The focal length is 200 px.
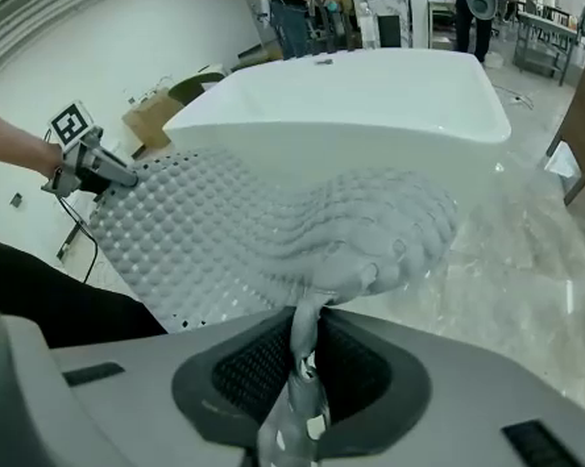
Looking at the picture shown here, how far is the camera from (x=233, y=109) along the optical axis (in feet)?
3.807

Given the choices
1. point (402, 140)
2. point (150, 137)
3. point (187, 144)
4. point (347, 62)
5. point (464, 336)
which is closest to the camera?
point (402, 140)

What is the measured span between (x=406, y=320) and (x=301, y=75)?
1.273 meters

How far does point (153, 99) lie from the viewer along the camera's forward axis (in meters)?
1.950

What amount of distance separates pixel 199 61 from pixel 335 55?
347.4cm

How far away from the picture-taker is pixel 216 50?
275.3 centimetres

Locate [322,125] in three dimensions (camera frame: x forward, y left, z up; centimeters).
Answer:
(46.9, -7.6, 28.4)

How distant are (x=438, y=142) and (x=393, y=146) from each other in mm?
104

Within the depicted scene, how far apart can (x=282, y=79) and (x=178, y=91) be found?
39.79 inches

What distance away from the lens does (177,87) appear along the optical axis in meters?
1.259

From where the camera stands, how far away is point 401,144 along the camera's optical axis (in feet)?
1.280

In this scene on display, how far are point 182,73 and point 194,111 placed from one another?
2.832 meters

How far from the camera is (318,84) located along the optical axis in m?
0.880

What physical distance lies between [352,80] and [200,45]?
369.6cm

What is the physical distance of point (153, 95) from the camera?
200.8cm

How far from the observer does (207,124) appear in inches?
28.15

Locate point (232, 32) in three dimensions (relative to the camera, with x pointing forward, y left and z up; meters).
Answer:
(2.746, 1.305, 3.997)

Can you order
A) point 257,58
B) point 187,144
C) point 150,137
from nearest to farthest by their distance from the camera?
point 187,144 < point 150,137 < point 257,58

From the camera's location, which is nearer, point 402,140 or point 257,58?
point 402,140

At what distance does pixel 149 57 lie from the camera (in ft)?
6.525

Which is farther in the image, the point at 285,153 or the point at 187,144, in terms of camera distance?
the point at 187,144

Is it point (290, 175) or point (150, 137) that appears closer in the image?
point (290, 175)

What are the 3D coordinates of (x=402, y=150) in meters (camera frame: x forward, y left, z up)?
(0.402, -0.261, 0.194)
